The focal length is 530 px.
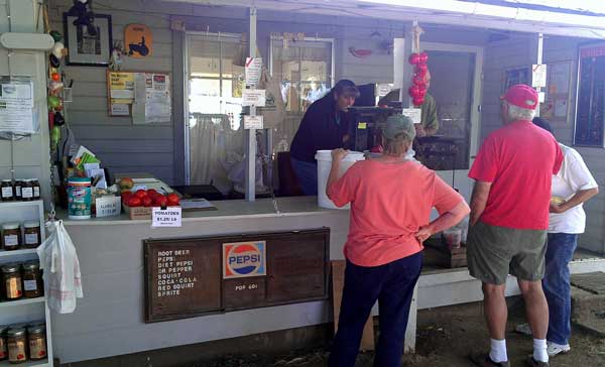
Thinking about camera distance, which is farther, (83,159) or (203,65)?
(203,65)

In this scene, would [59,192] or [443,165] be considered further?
[443,165]

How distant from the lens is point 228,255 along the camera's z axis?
3.30 meters

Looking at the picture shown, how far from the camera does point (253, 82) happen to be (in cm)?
347

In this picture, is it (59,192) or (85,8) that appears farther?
(85,8)

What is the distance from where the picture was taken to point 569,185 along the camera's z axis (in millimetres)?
3408

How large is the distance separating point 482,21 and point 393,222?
2.10 m

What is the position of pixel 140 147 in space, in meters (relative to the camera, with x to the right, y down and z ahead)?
(-1.66, -0.37, 5.40)

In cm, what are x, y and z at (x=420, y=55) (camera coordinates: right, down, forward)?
(87, -93, 385)

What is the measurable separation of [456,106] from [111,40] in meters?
4.11

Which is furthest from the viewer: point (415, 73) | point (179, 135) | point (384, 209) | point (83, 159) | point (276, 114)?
point (179, 135)

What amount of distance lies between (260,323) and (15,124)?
189 centimetres

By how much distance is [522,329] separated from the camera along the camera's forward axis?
13.4ft

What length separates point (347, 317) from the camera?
276 centimetres

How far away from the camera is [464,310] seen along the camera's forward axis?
434 centimetres

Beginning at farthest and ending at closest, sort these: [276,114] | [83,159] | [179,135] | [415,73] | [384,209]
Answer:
[179,135], [276,114], [415,73], [83,159], [384,209]

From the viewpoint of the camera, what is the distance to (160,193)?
3.33m

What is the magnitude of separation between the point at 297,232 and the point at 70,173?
149 cm

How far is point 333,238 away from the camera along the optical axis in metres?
3.65

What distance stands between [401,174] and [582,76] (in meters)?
3.89

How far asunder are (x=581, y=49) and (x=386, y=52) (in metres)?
2.05

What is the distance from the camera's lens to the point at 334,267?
3.63 m

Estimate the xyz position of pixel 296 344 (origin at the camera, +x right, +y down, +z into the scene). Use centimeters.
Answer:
(-4, 112, 366)
